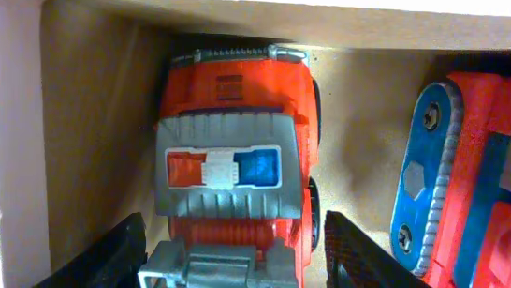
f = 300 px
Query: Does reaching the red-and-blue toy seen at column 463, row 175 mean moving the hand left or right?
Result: right
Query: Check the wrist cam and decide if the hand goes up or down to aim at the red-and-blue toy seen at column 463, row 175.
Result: up
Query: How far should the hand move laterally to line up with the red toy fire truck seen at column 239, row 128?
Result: right 0.3 centimeters
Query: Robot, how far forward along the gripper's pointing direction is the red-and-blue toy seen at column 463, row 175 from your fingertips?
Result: 1.4 centimeters
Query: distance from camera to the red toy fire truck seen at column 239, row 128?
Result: 7.9 centimeters
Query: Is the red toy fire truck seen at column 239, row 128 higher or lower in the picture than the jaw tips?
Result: higher
